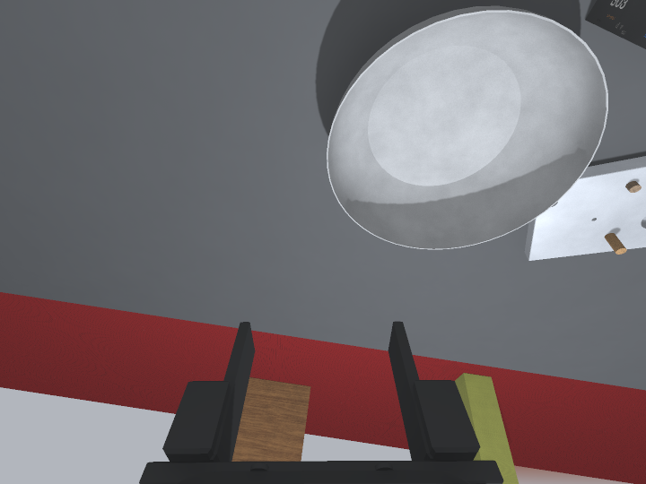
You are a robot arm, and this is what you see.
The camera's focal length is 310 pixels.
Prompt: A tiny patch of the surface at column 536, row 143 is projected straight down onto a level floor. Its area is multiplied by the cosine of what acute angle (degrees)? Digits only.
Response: 48

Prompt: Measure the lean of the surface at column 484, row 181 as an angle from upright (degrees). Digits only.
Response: 49

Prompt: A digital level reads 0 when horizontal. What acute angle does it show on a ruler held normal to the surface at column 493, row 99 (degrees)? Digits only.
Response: 90

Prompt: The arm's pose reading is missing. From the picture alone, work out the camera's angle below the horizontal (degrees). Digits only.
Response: 44

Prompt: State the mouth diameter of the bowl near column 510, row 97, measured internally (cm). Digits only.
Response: 19

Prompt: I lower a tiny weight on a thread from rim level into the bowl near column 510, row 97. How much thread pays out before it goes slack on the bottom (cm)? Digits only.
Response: 6

